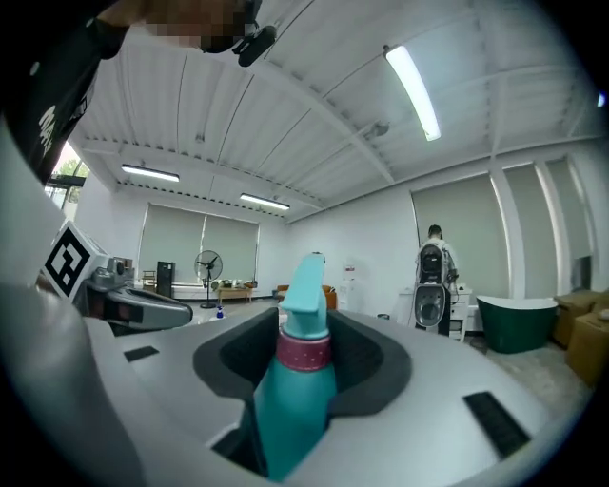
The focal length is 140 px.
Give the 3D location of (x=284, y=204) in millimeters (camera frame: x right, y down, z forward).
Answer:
(-461, -842, 3250)

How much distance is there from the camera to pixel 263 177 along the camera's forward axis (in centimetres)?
266.0

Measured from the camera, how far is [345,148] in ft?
6.27

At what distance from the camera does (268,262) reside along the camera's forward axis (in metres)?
4.58

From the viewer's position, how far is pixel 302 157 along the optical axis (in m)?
2.14

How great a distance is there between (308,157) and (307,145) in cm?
27.2

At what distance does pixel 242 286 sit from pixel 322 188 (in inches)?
130.89

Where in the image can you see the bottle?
(296,400)

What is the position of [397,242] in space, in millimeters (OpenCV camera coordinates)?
(1680, 14, 2356)

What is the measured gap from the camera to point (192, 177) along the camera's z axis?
2439 mm

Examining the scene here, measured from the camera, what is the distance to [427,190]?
2045mm

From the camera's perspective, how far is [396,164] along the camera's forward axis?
6.807ft

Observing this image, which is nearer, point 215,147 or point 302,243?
point 215,147

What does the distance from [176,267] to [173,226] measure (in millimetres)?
1112

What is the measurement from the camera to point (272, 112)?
1.32m

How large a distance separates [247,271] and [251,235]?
1142 millimetres

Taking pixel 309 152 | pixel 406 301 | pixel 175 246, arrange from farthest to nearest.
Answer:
pixel 175 246
pixel 309 152
pixel 406 301

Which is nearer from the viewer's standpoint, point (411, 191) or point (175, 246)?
point (411, 191)
